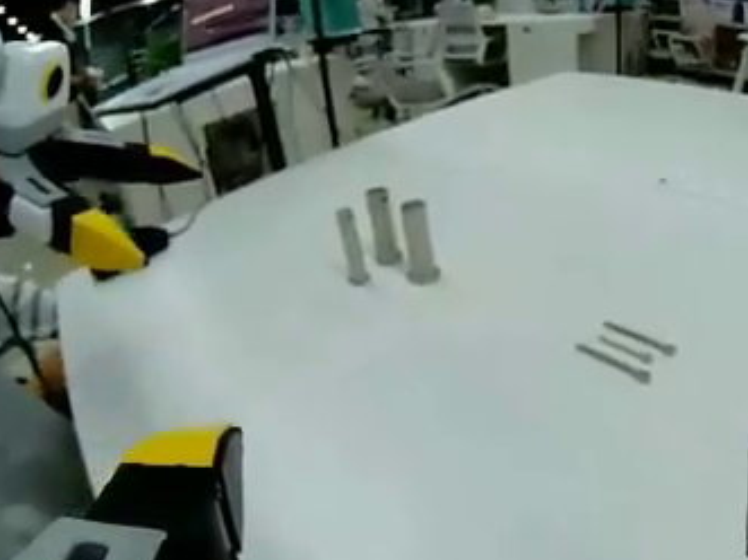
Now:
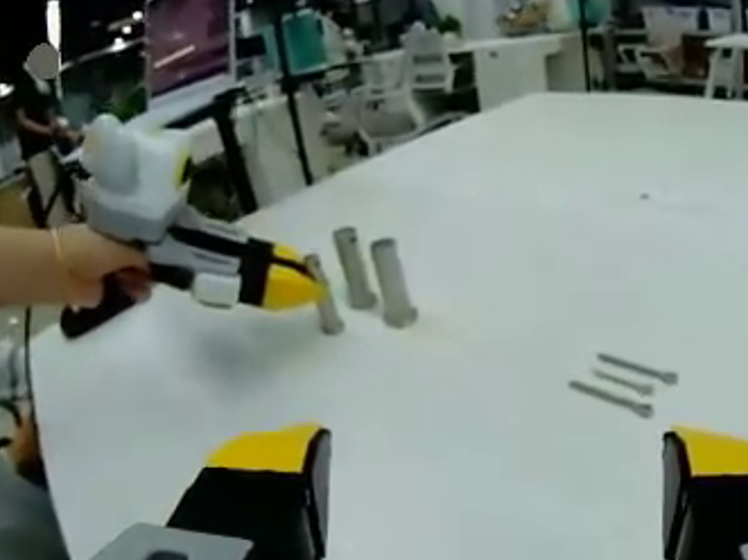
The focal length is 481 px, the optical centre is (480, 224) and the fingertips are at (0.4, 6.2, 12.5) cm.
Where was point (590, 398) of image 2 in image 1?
[595, 362]
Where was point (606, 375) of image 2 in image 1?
[610, 342]
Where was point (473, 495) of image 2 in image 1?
[480, 442]
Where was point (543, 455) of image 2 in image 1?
[547, 409]
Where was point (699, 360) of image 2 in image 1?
[699, 336]
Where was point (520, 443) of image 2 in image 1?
[527, 398]
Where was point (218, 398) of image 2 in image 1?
[244, 343]
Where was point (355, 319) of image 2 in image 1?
[381, 274]
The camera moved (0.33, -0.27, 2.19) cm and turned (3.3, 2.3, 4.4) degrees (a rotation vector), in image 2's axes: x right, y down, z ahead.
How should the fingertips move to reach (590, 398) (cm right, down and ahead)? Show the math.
Match in image 1: (595, 362)
Lens distortion: too large to triangulate
Depth ≈ 25.5 cm
Right of the camera ≈ 6.2 cm
Down from the camera ≈ 9.9 cm
From the fingertips = (right, down, depth) − fingertips = (6.2, 9.9, 25.5) − (0.4, 6.2, 12.5) = (5.8, 3.7, 13.0) cm
Would the fingertips close on that exact spot? no
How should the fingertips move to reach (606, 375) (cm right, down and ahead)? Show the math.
Match in image 1: (610, 342)
Lens distortion: too large to triangulate
Depth ≈ 26.9 cm
Right of the camera ≈ 7.5 cm
Down from the camera ≈ 9.0 cm
From the fingertips = (right, down, depth) − fingertips = (7.5, 9.0, 26.9) − (0.4, 6.2, 12.5) = (7.1, 2.8, 14.4) cm
Would the fingertips close on that exact spot? no
